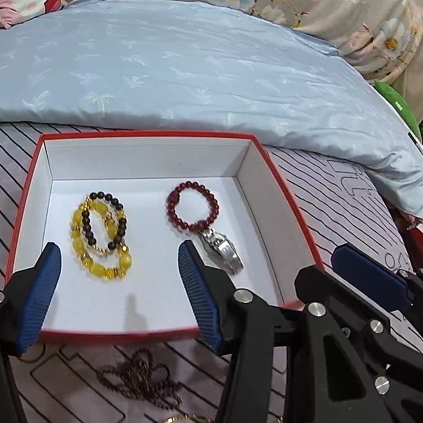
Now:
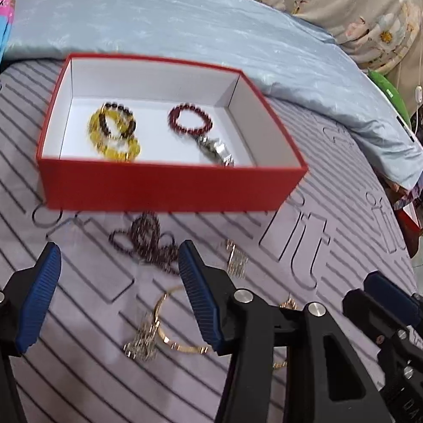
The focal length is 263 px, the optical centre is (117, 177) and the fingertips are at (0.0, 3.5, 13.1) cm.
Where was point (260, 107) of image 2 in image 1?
[275, 186]
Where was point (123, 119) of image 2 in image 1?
[112, 216]
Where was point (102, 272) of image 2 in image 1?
[92, 408]
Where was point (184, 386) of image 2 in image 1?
out of view
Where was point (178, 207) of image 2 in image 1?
[175, 335]
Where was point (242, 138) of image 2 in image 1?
[252, 218]
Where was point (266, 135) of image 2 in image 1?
[281, 224]
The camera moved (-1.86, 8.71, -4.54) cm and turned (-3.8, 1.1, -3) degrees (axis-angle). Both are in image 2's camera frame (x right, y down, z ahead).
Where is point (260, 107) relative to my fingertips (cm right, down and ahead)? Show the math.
Match in image 1: (275, 186)
Lens distortion: too large to triangulate
Depth by eye ≈ 26.6 cm
Right of the camera ≈ 16.6 cm
Down from the camera ≈ -8.2 cm
From the fingertips = (right, down, depth) - fingertips = (16.6, -8.2, 26.6) - (0.0, 3.5, 13.1) = (16.6, -11.7, 13.5) cm
Is that point where the fingertips would close? no
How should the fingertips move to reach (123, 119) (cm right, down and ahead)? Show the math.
Match in image 1: (112, 216)
Lens distortion: small
Corrected for the turn = (112, 216) rotated by (3.8, -1.1, 3) degrees = (105, 198)
Parallax in y = 198 - 119 = 79 px
Pixels from centre = 198 - 177 = 21 px
Depth = (focal length × move down - pixels from centre × move ahead) / parallax = (263 × 8.71 - 21 × (-4.54)) / 79 = (2290.73 - (-95.34)) / 79 = 2386.07 / 79 = 30.2 cm
Right of the camera = (x - centre x) × depth / focal length = (123 - 117) × 30.2 / 263 = 0.7 cm
Down from the camera = (y - centre y) × depth / focal length = (119 - 177) × 30.2 / 263 = -6.7 cm
From the fingertips = (right, down, depth) - fingertips = (0.7, -6.7, 30.2) - (0.0, 3.5, 13.1) = (0.7, -10.2, 17.1) cm
Is that point where the fingertips would close? no
